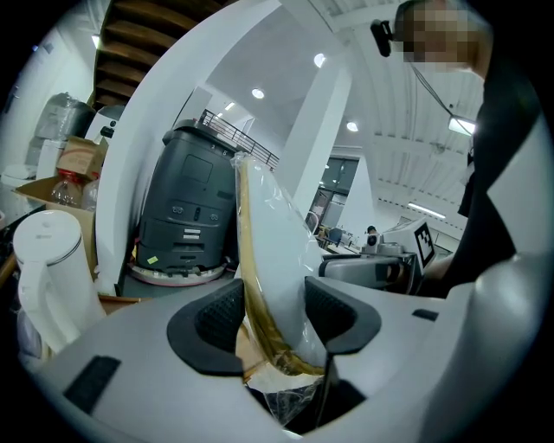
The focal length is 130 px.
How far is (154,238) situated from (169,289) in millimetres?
343

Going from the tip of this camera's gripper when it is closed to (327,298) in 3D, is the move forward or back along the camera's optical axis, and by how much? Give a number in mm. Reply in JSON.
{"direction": "back", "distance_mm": 45}

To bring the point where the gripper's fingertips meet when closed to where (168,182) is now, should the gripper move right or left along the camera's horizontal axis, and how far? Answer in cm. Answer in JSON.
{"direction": "left", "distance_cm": 56.2}

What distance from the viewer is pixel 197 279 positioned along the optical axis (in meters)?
0.782

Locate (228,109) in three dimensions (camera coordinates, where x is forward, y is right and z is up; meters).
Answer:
(4.261, -1.911, 4.448)

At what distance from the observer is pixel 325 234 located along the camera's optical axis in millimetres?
4326

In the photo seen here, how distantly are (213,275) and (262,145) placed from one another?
5975 mm

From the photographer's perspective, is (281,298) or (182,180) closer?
(281,298)

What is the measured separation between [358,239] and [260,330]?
5.768m

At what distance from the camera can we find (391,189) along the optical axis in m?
3.354

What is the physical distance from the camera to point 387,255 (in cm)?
14.0

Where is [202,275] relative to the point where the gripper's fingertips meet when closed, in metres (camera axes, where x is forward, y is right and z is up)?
(0.708, -0.526, -0.359)

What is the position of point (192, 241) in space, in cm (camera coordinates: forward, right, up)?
(73.5, -51.6, -15.1)

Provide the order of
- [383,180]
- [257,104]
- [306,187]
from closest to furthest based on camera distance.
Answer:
[306,187]
[383,180]
[257,104]

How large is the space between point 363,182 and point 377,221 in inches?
71.61

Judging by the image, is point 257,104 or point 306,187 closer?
point 306,187

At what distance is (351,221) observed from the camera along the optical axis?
506.8 centimetres

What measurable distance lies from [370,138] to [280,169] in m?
2.202

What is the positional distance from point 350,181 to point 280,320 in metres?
6.893

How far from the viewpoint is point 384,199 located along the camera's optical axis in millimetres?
4260

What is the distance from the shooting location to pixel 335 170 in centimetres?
628.0

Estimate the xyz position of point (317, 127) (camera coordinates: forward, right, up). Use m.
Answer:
(0.690, 0.261, 0.557)

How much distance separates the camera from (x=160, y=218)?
0.575m

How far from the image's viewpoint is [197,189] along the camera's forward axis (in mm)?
672

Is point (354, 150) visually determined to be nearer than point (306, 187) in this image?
No

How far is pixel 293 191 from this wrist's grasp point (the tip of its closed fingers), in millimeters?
654

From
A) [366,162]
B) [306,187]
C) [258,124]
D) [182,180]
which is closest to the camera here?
[182,180]
